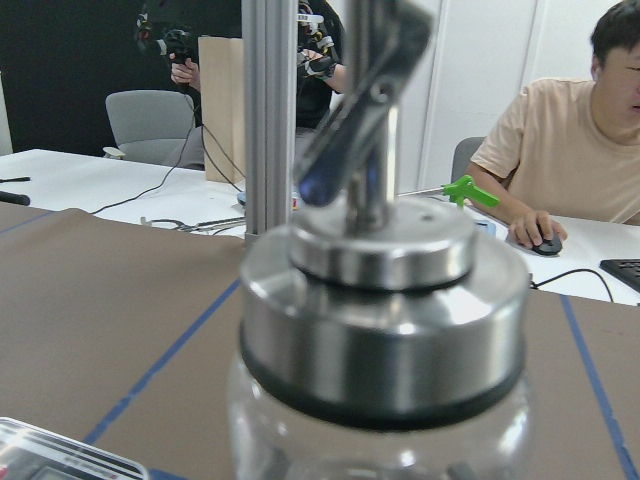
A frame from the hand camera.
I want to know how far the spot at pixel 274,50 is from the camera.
0.565 m or so.
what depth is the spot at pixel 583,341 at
Estimated at 0.509 m.
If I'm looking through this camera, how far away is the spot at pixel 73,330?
I'd say 0.479 m.
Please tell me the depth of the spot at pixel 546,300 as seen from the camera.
Looks like 0.588 m.
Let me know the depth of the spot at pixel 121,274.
Roughly 0.596 m from the viewpoint.
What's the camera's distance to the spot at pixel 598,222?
Depth: 1.188 m.
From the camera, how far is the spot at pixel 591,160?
Looks like 1.179 m.
